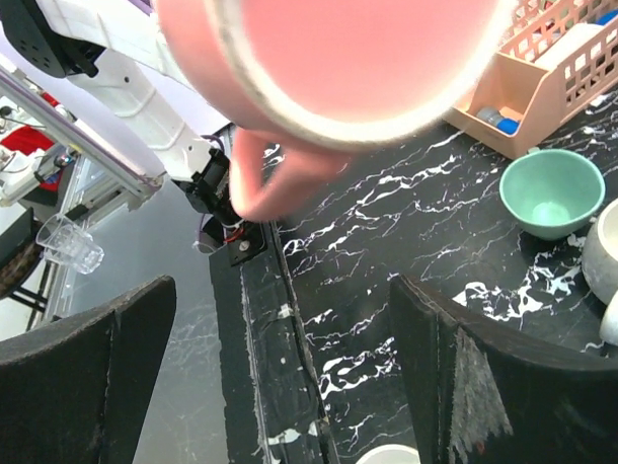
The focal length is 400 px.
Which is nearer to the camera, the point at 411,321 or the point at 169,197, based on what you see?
the point at 411,321

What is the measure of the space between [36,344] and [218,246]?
625mm

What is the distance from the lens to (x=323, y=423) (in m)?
0.428

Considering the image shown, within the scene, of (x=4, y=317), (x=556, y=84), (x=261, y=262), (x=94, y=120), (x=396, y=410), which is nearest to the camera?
(x=396, y=410)

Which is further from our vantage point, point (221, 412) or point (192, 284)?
point (192, 284)

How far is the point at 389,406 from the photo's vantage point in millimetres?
405

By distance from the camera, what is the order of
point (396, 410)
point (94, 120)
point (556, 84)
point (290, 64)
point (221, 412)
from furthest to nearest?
point (94, 120) > point (221, 412) > point (556, 84) > point (396, 410) > point (290, 64)

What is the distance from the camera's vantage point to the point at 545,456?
0.209 feet

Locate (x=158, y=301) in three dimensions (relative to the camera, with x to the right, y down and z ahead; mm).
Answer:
(-49, 23, 128)

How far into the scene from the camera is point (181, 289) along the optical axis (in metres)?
0.679

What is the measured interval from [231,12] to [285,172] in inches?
1.57

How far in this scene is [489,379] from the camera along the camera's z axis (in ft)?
0.244

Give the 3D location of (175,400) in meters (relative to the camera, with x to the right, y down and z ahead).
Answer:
(-0.186, 0.235, 0.549)

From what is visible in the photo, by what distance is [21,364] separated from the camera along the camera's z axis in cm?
6.5

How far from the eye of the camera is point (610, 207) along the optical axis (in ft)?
1.055

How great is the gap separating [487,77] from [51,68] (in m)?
0.508

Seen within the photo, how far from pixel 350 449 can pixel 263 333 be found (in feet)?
0.627

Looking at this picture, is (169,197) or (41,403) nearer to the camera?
(41,403)

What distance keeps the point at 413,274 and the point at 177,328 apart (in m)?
0.382

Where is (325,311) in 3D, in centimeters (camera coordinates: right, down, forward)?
(2.1, 10.1, 50.8)

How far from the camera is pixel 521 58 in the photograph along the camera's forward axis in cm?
50.7

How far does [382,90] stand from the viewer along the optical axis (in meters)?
0.074

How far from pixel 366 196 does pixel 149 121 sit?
12.24 inches
